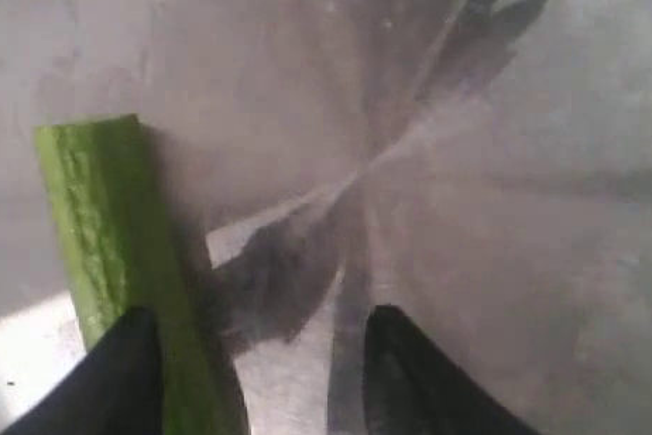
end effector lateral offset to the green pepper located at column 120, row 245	Left 3 cm.
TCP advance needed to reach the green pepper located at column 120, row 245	3 cm.
